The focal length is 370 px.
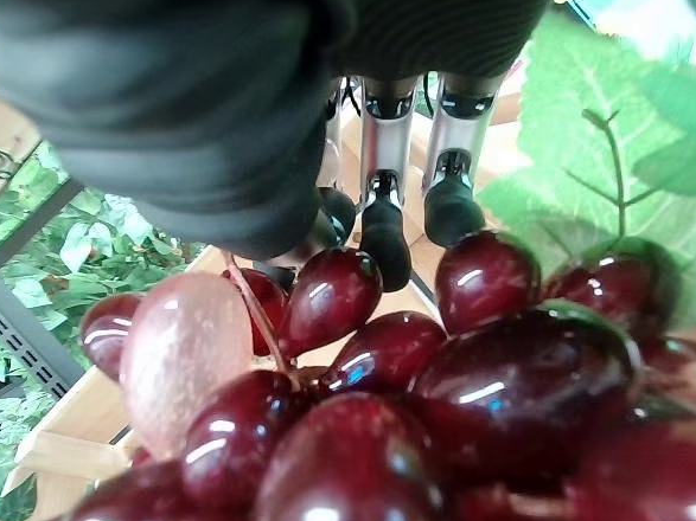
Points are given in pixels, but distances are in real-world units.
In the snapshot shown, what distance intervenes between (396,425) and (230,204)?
0.160ft

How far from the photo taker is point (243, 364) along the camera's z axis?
8.4 cm

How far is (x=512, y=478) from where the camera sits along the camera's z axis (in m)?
0.061

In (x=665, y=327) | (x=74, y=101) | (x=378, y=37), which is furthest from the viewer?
(x=665, y=327)

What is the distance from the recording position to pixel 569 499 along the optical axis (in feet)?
0.198

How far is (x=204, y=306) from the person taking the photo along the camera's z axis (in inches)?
3.15

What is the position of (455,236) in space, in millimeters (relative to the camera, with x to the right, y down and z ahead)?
(34, -7, 120)

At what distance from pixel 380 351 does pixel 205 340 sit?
37 millimetres

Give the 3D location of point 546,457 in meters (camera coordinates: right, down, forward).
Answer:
(0.032, 0.032, 0.061)

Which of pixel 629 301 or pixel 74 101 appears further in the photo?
pixel 629 301

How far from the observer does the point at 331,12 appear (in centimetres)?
5.7

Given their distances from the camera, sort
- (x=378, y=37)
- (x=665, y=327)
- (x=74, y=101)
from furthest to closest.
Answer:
1. (x=665, y=327)
2. (x=378, y=37)
3. (x=74, y=101)

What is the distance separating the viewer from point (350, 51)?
0.072 meters

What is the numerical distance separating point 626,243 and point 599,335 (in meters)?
0.058

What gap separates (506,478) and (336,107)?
0.120 meters

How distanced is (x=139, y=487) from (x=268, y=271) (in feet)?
0.201

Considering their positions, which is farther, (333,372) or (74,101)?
(333,372)

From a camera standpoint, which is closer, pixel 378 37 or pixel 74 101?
pixel 74 101

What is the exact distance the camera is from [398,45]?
0.073 m

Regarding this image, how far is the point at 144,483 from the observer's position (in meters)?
0.063

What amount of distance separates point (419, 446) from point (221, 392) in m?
0.038

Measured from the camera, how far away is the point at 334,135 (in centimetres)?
14.5

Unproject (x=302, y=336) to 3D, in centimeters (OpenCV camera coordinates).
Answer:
(-1.1, 1.9, 8.9)
